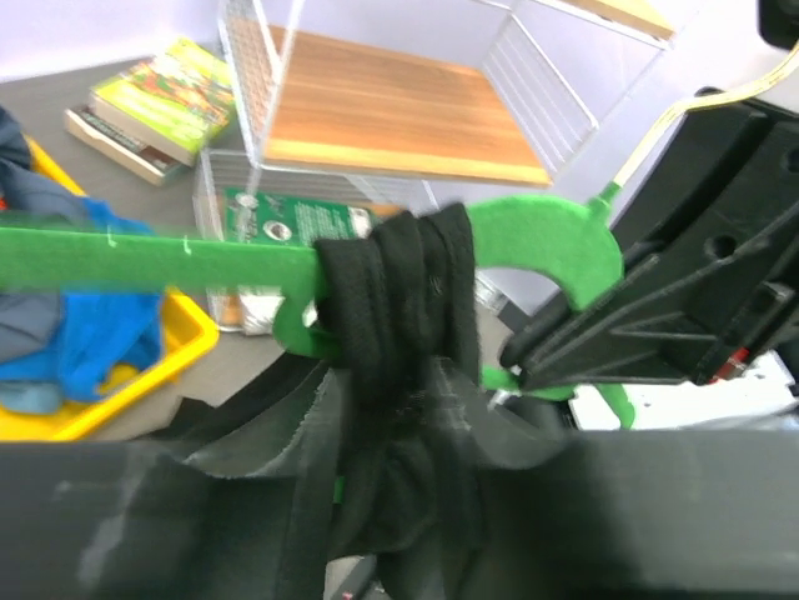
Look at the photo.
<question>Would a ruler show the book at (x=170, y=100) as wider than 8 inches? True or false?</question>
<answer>false</answer>
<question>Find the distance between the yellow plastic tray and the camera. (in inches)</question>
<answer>18.9 inches</answer>
